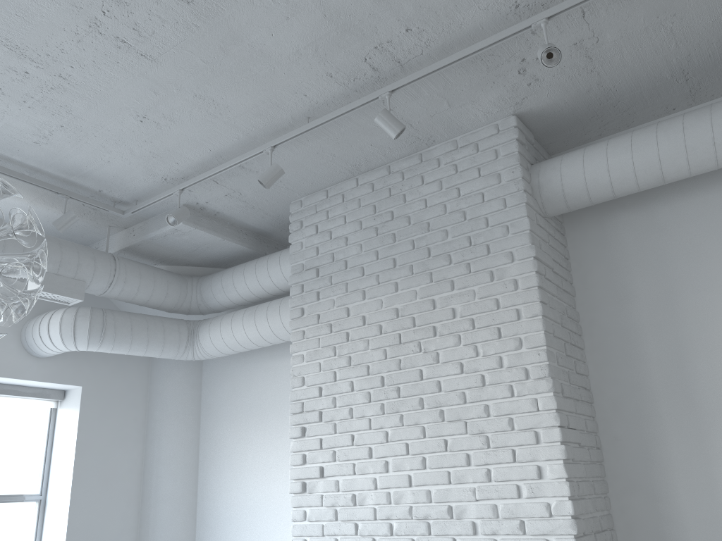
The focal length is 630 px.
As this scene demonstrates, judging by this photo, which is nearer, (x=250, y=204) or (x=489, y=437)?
(x=489, y=437)

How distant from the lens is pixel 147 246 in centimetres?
461

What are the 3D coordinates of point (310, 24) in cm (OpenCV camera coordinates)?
(-22, -107, 272)

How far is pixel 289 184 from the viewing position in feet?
13.4

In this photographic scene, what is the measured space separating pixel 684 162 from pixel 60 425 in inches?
180

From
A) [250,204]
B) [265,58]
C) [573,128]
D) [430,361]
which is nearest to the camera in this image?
[265,58]

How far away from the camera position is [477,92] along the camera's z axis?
127 inches

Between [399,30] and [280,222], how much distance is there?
214 cm

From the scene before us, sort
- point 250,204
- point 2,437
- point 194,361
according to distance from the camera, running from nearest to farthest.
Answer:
point 250,204 < point 194,361 < point 2,437

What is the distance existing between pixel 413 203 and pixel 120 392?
2.93 m

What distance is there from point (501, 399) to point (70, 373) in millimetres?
3308

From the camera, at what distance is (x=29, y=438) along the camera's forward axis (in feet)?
80.0

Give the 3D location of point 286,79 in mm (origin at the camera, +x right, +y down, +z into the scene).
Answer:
(-365, -938, 3064)

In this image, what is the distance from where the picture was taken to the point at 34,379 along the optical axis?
14.7 ft

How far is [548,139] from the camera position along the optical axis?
371cm

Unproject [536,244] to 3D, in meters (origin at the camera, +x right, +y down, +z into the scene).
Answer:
(0.90, -0.14, 3.23)

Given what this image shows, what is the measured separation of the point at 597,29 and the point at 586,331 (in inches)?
62.5

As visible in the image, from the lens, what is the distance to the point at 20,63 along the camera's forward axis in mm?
2873

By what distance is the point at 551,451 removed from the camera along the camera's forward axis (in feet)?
9.35

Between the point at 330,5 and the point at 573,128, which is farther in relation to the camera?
the point at 573,128

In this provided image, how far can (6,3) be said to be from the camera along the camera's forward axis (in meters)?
2.53

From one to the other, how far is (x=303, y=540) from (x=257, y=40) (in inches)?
105

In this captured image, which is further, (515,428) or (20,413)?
(20,413)
